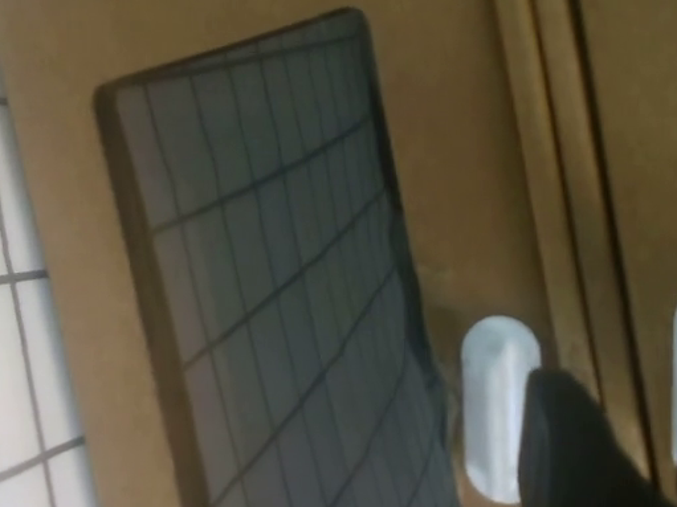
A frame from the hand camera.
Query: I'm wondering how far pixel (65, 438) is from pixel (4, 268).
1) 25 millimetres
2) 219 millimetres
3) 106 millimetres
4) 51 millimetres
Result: 4) 51 millimetres
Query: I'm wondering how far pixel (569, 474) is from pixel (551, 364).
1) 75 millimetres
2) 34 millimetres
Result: 1) 75 millimetres
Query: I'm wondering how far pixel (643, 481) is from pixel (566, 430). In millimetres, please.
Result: 13 millimetres
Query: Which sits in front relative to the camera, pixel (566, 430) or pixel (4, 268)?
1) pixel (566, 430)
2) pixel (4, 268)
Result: 1) pixel (566, 430)
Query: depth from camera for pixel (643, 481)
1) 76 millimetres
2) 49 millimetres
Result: 1) 76 millimetres
